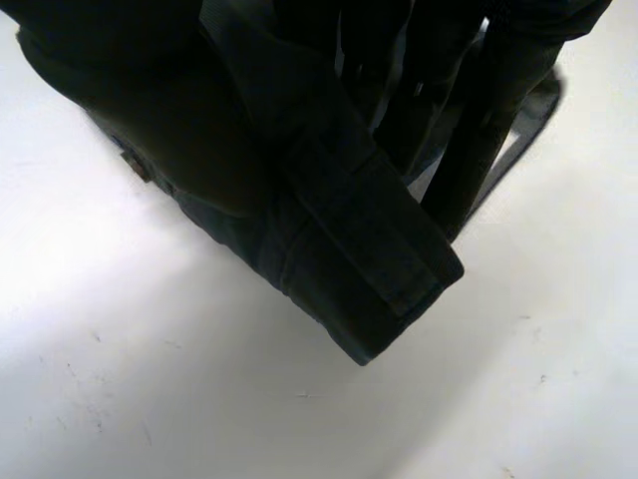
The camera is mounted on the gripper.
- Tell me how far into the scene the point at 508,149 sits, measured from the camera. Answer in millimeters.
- That's 297 mm.
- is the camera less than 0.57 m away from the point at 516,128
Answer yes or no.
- yes
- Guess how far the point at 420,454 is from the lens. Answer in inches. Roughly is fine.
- About 7 in.
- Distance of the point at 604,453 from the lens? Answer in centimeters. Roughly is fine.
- It's about 20 cm away.
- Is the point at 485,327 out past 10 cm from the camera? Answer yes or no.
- yes
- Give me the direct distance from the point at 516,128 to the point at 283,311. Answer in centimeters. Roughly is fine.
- Roughly 24 cm.
